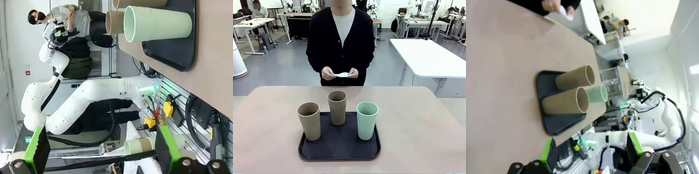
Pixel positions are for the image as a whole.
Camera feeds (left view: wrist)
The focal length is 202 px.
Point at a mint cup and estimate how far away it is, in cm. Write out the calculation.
Position in the image: (157, 23)
Edges: (157, 8), (157, 40)
Apparent size = 40 - 8 = 32 px
Actual size: about 7.4 cm
Depth = focal length * actual size / apparent size = 202 * 7.4 / 32 = 46.7 cm
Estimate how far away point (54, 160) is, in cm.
362.2
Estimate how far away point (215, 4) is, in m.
0.36
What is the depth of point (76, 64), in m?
4.20
